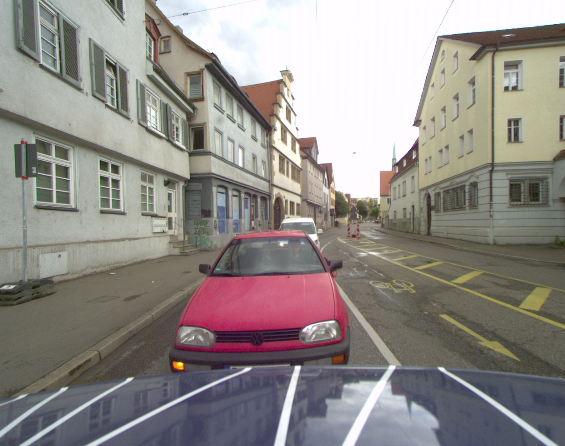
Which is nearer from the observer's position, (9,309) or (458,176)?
(9,309)

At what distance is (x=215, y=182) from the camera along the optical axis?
14801 millimetres

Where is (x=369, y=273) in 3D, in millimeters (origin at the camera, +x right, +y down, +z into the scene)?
(2794, 1610, 8668)

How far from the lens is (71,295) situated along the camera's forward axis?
21.0 ft

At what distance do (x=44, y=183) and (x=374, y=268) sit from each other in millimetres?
9441

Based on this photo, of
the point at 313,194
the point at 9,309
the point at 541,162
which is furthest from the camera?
the point at 313,194

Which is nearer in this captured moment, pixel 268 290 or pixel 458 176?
pixel 268 290

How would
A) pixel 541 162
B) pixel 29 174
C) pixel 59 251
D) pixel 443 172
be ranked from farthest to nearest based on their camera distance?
pixel 443 172 > pixel 541 162 > pixel 59 251 > pixel 29 174

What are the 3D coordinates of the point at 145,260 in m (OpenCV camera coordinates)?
(-4.96, 1.36, 10.53)

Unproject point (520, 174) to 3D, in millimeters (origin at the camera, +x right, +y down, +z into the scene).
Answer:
(13080, -2670, 14553)

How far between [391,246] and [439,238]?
6794 mm

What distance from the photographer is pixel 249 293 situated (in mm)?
3079

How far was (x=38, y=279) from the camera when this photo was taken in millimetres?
6350

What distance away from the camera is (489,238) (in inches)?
585

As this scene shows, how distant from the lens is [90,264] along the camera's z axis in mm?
7873

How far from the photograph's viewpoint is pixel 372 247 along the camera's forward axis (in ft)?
55.1

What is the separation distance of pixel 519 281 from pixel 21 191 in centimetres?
1188

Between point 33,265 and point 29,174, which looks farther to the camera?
point 33,265

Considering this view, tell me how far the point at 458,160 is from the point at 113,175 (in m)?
19.8

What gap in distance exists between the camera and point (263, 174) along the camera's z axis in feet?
73.6

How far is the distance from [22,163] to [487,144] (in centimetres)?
1906

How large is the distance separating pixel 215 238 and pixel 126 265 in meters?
5.46

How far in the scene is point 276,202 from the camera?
1032 inches
